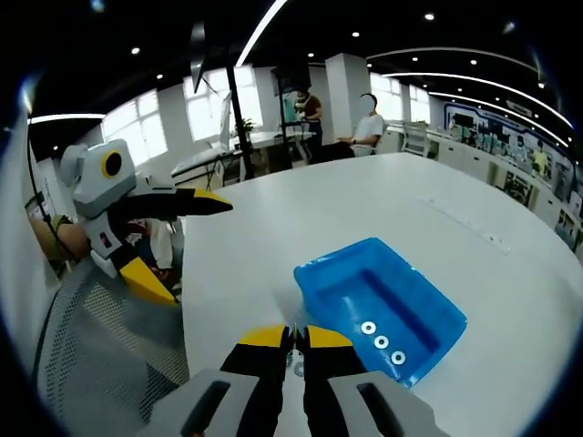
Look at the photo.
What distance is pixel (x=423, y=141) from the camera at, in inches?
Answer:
roughly 79.9 in
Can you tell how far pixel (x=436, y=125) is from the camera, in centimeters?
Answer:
roughly 455.2 cm
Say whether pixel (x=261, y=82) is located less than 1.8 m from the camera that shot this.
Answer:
no
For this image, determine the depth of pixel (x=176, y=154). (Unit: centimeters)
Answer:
roughly 328.6 cm
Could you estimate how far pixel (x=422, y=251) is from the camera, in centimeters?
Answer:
roughly 27.5 cm
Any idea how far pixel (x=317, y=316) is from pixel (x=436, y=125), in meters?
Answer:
roughly 7.565 m
